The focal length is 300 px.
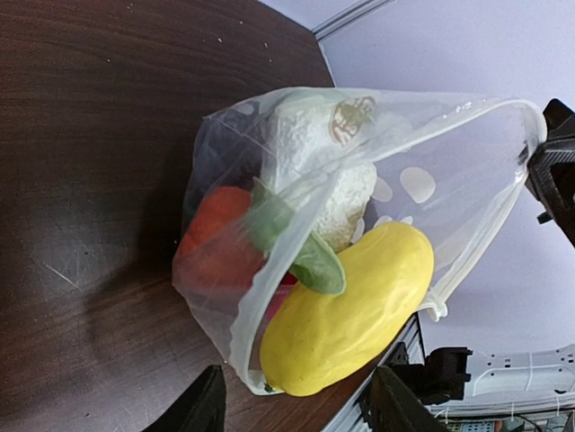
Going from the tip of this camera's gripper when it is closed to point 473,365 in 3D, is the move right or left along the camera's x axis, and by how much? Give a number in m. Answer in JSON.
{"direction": "right", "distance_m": 0.269}

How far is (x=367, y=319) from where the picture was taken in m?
0.13

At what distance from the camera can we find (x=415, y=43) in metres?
0.55

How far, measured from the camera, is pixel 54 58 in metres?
0.18

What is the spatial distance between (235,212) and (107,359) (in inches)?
5.82

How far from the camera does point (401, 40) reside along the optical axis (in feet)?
1.87

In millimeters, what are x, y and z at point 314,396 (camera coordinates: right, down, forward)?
(25, 214, 337)

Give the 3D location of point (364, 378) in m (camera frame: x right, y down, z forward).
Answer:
(0.109, 0.242, 0.429)

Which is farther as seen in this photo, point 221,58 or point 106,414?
point 221,58

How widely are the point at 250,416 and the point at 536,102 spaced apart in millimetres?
691

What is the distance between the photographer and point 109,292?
0.19 meters

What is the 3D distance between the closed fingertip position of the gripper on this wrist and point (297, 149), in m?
0.11

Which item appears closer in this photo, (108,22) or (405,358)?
(108,22)

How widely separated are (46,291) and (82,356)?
2.06 inches

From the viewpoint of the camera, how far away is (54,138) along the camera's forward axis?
0.587ft

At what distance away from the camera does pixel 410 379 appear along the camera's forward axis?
0.42 m

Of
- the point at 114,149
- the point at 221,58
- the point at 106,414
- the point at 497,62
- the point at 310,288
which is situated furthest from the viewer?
the point at 497,62

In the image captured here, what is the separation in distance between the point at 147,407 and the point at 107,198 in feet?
0.55

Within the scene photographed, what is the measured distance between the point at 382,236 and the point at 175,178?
0.20 metres

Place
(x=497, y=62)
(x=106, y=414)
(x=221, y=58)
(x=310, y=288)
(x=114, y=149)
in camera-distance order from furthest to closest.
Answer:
1. (x=497, y=62)
2. (x=221, y=58)
3. (x=114, y=149)
4. (x=106, y=414)
5. (x=310, y=288)

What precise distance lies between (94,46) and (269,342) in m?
0.30

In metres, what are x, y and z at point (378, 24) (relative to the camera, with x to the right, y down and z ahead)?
(0.197, -0.472, 0.589)

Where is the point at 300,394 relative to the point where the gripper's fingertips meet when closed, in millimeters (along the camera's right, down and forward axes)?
(1, 28, 36)

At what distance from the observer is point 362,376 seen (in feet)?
1.40

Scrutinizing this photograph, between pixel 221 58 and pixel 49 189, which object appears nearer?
pixel 49 189

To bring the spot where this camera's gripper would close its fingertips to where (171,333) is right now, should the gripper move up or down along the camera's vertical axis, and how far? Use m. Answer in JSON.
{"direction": "down", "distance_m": 0.036}

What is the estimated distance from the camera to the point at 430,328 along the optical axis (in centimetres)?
63.6
